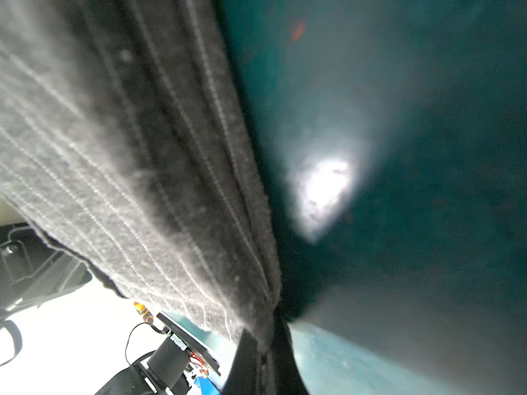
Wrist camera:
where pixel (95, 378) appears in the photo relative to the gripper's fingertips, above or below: below
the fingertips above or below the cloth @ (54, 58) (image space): below
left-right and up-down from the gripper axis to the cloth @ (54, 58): left by 4 cm, up by 9 cm
